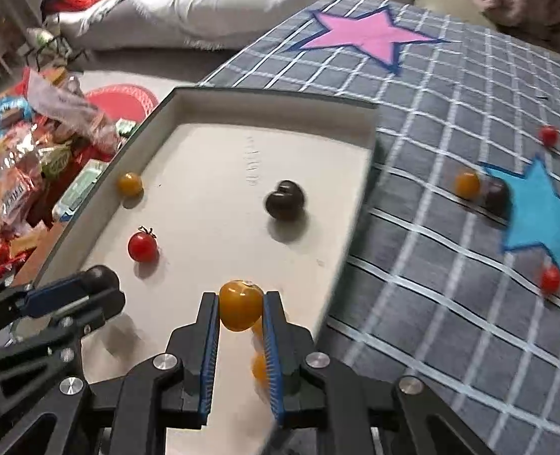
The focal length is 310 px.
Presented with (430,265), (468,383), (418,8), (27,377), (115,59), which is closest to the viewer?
(27,377)

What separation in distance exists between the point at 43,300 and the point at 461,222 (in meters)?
0.290

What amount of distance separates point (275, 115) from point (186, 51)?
5.565ft

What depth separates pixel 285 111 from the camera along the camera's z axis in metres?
0.265

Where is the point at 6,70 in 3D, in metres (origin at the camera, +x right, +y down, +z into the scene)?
(-3.985, -2.419, 2.786)

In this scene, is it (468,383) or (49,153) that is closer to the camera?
(468,383)

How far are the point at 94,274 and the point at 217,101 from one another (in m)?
0.201

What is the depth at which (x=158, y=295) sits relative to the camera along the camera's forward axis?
0.666 ft

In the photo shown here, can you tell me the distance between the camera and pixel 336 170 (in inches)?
9.41

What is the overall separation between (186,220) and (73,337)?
130 mm

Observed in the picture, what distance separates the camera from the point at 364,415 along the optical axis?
57mm

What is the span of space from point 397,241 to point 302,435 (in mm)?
138

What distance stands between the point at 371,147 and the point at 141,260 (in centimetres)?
19.5

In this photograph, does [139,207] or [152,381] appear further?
[139,207]

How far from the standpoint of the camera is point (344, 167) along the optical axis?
0.240m

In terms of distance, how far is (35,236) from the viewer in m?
0.434

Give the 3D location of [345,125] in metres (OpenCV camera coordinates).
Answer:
(0.057, -0.087, 0.251)

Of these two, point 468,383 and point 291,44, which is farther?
point 291,44

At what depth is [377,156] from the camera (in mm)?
244

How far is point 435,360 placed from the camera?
15.8 cm

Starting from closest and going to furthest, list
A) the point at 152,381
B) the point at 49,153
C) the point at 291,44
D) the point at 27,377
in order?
the point at 152,381 → the point at 27,377 → the point at 291,44 → the point at 49,153

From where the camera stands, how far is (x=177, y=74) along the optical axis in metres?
1.446

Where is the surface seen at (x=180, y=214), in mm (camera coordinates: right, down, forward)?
(-79, -10, 237)
